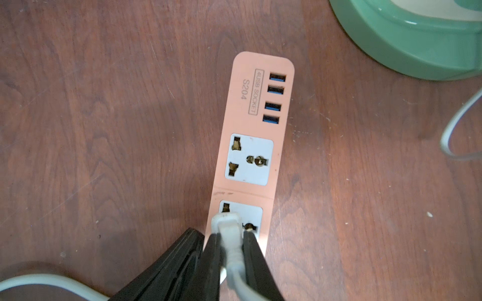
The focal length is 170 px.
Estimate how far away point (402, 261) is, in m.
0.16
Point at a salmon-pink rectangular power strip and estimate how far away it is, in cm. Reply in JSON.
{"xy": [261, 74], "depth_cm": 16.4}
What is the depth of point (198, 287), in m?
0.06
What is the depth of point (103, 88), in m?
0.17
